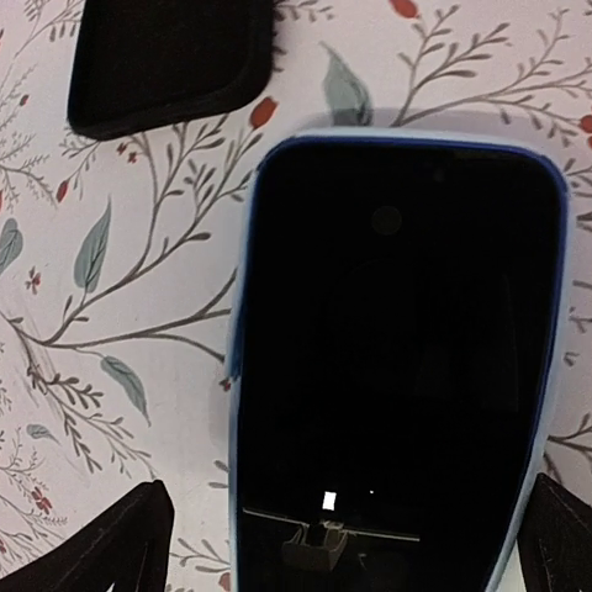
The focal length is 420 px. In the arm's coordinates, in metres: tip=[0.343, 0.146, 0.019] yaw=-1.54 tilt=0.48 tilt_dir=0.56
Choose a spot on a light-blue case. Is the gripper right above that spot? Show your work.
Light-blue case: at (398, 358)
Where the gripper would land: (347, 498)
Error right in the image ≈ 0.012 m
Error up in the image ≈ 0.038 m
Image right, in the arm's axes = (cos(yaw), sin(yaw)) = (cos(-1.54), sin(-1.54)) = (0.031, -1.000)
Image up, in the arm's axes = (-sin(yaw), cos(yaw)) = (1.000, 0.031)
Move = error right · image right + error up · image up = 0.012 · (0.031, -1.000) + 0.038 · (1.000, 0.031) = (0.038, -0.011) m
Goal = tip + move = (0.343, 0.146) + (0.038, -0.011) = (0.381, 0.135) m
Length of the move = √(0.038² + (-0.011)²) = 0.040 m
Lined up (within 0.02 m)? 0.040 ≥ 0.02, so no
